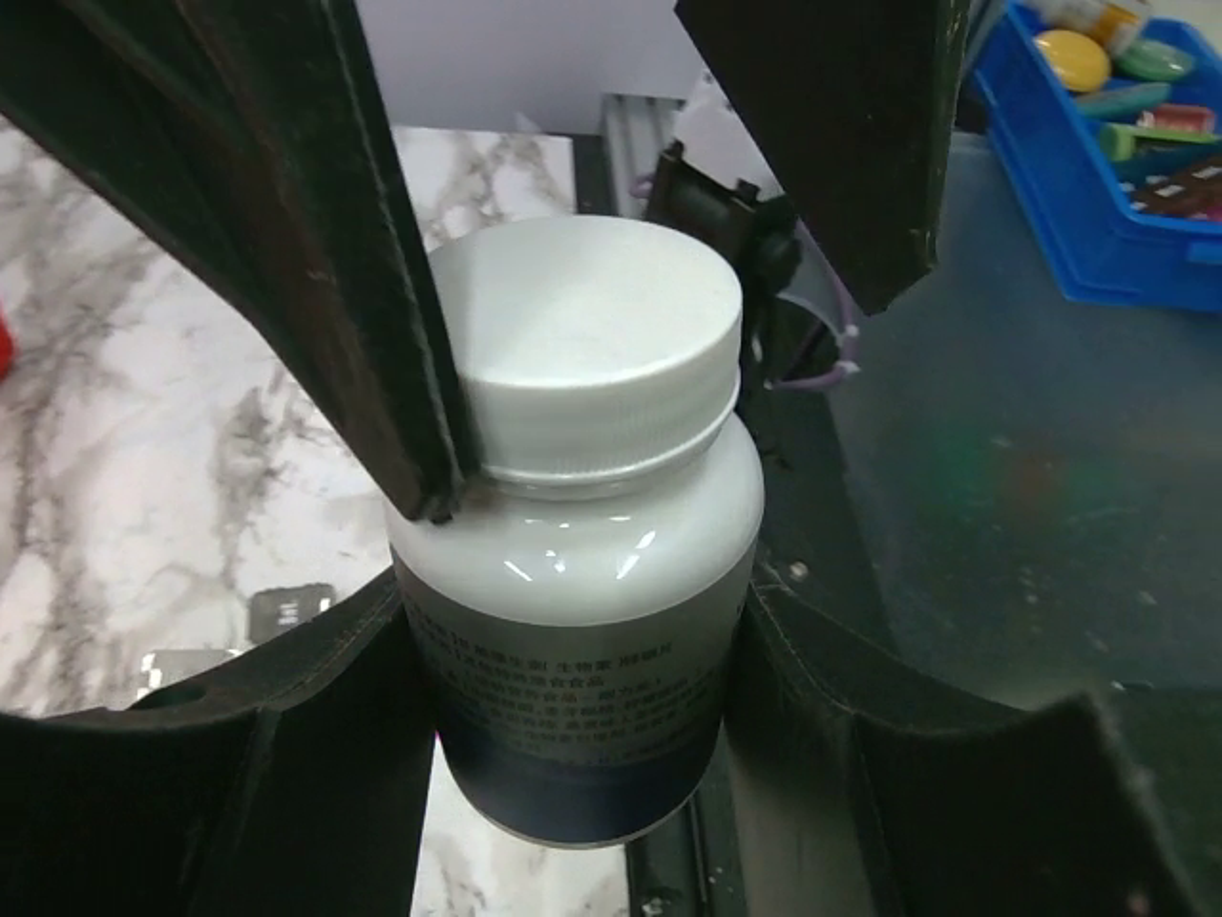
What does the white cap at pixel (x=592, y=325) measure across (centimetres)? 2.9
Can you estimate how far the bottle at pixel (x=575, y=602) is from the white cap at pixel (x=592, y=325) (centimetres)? 2.9
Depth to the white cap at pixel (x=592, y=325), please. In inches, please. 3.0
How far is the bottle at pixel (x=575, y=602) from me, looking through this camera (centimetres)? 8.1
